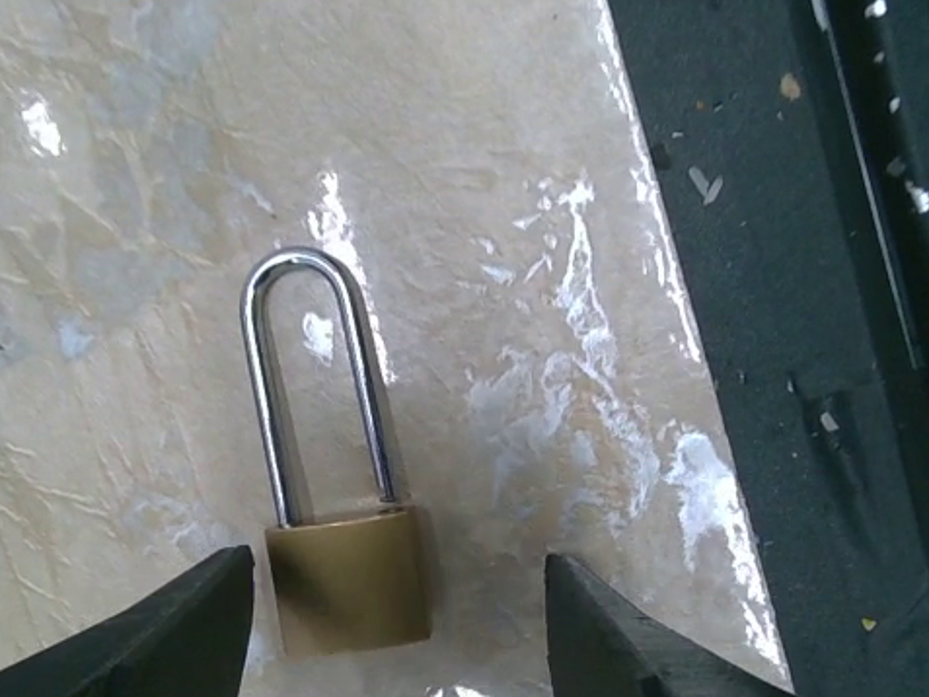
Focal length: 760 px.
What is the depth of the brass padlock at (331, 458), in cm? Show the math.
Actual size ≈ 8.0 cm
Endpoints: (302, 248), (359, 649)
Size in the image = √((359 - 302)² + (649 - 248)²) = 405 px
Depth = focal length · actual size / size in the image = 760 · 8.0 / 405 = 15.0 cm
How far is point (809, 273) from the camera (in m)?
0.14
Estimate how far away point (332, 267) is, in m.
0.15
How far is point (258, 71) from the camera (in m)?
0.15
